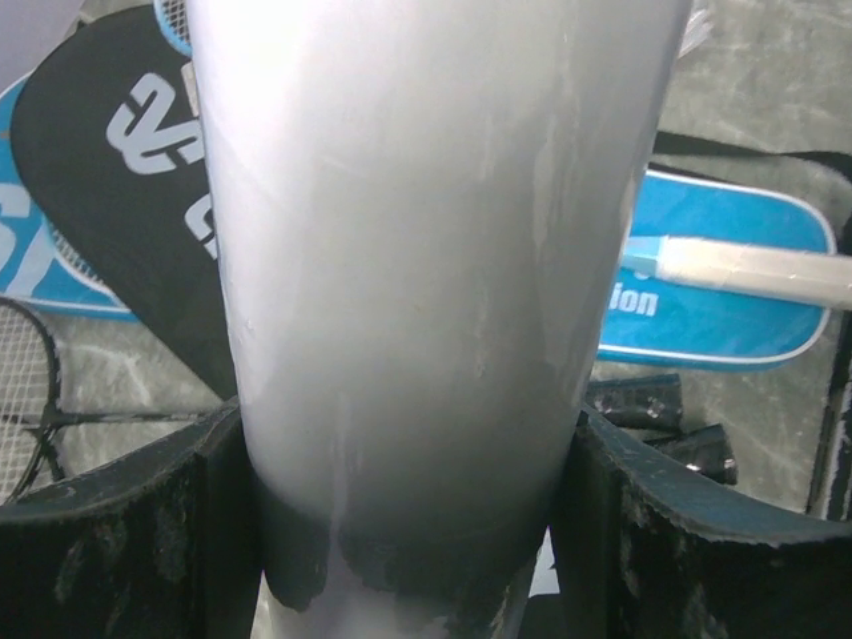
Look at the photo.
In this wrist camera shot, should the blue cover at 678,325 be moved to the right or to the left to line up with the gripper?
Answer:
left
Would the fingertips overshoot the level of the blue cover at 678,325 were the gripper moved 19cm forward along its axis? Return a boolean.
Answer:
True
